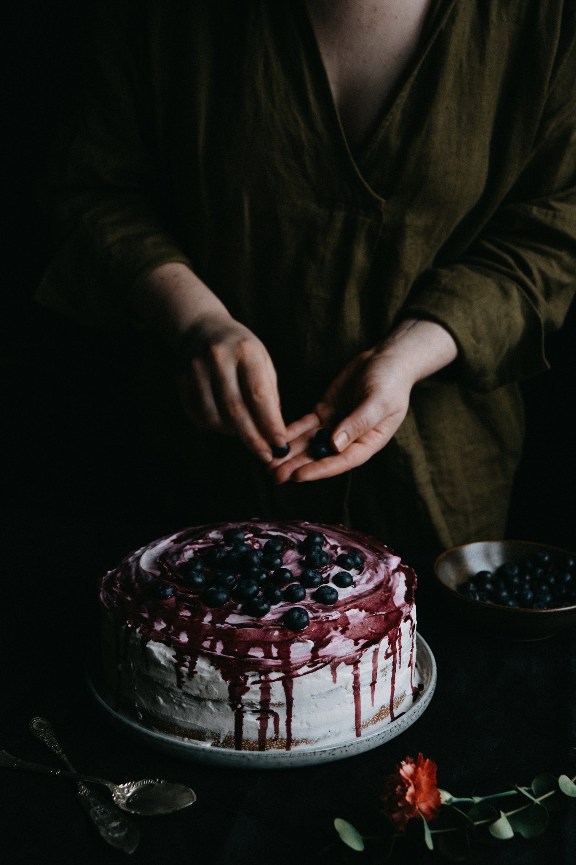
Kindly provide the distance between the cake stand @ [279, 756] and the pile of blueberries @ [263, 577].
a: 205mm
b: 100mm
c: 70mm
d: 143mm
d

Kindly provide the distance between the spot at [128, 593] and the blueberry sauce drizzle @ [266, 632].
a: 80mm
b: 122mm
b

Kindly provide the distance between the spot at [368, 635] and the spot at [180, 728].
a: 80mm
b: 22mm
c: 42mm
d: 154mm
d

